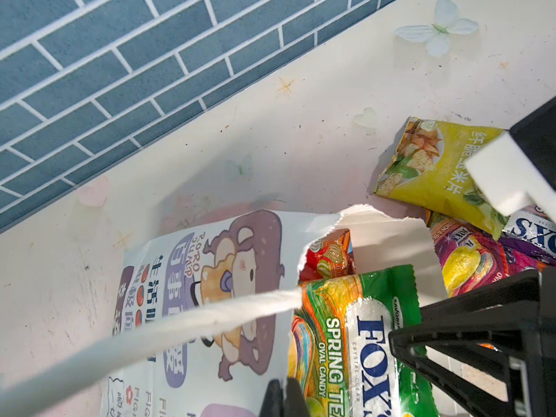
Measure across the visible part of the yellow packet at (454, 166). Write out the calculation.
Physical span ≈ 11.7 cm
Endpoints: (438, 212), (470, 126)
Span in the image = √((470 - 438)² + (212 - 126)²) = 92 px
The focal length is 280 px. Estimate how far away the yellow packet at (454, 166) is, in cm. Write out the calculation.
Depth = focal length × physical span / span in the image = 280 × 11.7 / 92 = 35.6 cm
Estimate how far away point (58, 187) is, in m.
0.461
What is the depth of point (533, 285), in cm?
15.3
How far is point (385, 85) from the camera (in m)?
0.425
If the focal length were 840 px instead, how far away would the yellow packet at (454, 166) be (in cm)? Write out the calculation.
Depth = focal length × physical span / span in the image = 840 × 11.7 / 92 = 106.8 cm
